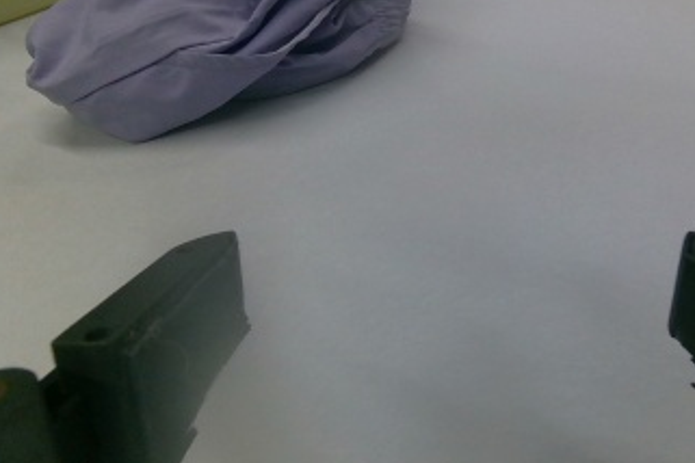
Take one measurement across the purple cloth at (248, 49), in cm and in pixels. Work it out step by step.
Physical span ≈ 16.9 cm
Endpoints: (29, 49), (375, 49)
Span in the image = 375 - 29 = 346 px
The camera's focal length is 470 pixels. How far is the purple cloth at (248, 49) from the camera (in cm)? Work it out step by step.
Distance = focal length * physical span / span in the image = 470 * 16.9 / 346 = 23.0 cm
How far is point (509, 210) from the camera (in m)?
0.184
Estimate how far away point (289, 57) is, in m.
0.241
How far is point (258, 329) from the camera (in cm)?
15.2
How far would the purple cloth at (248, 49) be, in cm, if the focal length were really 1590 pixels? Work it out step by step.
Distance = focal length * physical span / span in the image = 1590 * 16.9 / 346 = 77.7 cm
